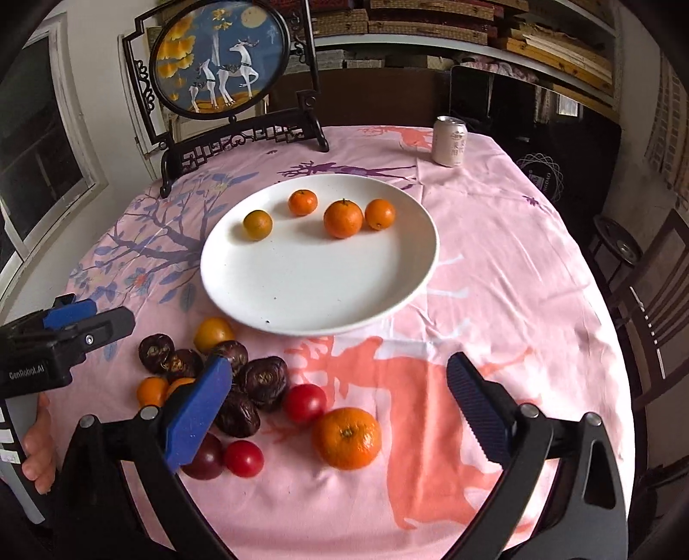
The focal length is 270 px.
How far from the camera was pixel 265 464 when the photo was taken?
157 millimetres

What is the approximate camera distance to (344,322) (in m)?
0.22

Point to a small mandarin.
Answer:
(302,202)

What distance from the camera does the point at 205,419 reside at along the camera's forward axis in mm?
79

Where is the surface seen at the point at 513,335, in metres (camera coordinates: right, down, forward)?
(0.160, 0.050, 0.205)

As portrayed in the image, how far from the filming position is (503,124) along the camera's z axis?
1836 mm

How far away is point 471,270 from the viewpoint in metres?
0.26

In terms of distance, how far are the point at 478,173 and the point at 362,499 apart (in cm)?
50.4

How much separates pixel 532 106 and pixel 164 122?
2895 millimetres

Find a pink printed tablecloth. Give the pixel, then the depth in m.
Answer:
(495, 267), 0.260 m

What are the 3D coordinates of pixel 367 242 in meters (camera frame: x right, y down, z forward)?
(0.030, -0.044, 0.297)

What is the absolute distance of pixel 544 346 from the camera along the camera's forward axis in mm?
191

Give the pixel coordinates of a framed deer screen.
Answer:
(219, 60)

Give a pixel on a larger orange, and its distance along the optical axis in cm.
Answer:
(343, 218), 28.1 cm

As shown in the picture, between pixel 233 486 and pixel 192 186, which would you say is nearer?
pixel 233 486

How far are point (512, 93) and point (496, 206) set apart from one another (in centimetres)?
258.7

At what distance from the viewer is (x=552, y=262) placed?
25.1 cm

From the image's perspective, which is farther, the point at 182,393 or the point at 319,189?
the point at 319,189

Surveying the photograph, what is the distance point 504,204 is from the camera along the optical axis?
0.34m

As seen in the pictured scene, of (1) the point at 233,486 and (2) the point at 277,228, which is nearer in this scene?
(1) the point at 233,486

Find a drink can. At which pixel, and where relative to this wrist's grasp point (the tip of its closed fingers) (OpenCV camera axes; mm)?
[450, 140], offset (195, -288, 268)

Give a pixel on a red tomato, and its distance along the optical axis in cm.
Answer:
(303, 404), 16.8 cm

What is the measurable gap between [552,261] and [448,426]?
24.2 centimetres
